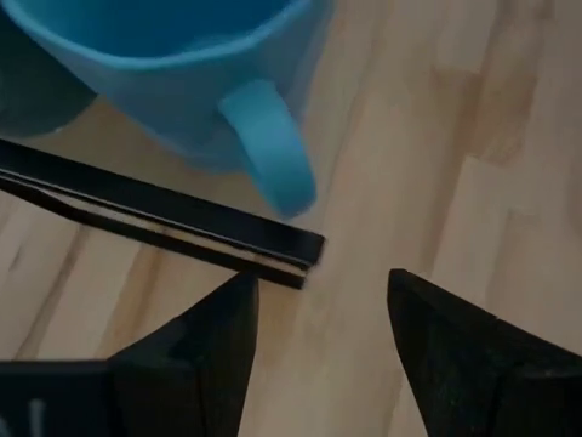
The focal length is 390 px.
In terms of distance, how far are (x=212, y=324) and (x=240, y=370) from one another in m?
0.02

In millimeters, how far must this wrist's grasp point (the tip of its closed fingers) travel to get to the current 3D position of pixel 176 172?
101

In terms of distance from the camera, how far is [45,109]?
0.565ft

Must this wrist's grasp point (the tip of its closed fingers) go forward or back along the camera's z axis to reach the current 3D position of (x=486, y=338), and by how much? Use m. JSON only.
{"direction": "back", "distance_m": 0.042}

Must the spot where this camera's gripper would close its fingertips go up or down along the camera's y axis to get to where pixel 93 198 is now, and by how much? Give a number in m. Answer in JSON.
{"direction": "up", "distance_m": 0.027}

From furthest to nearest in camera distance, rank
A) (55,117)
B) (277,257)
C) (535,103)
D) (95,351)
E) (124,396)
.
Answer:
(535,103) → (95,351) → (55,117) → (277,257) → (124,396)

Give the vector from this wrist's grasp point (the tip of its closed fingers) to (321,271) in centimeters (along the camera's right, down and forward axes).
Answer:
(1.3, 2.1, 20.0)

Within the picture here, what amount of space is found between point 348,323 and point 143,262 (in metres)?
0.17

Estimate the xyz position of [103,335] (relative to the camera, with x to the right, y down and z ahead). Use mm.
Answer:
(-141, 88, 294)

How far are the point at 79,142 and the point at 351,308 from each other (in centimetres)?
21.7

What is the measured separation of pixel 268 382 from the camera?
11.46 inches

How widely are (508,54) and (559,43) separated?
0.169 ft

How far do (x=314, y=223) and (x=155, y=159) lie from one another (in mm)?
163

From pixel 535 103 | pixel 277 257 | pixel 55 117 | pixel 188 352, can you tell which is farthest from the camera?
pixel 535 103

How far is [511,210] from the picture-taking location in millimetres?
325

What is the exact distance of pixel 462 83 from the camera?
0.35 metres

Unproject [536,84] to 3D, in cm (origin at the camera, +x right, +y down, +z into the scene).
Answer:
(22.1, -12.1, 35.1)

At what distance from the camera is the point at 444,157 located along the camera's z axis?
33.3 centimetres

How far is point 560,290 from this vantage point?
31.2 centimetres

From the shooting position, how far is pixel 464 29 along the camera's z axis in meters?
0.36

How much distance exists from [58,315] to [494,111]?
39.6 centimetres

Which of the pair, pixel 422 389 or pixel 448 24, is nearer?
pixel 422 389

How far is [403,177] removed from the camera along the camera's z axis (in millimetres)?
328

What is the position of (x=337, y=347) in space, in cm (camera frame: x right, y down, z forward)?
(3.6, 9.8, 29.8)

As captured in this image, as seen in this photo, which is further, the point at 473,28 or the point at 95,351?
the point at 473,28

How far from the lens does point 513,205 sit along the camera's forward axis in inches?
12.82

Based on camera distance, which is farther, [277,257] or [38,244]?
[38,244]
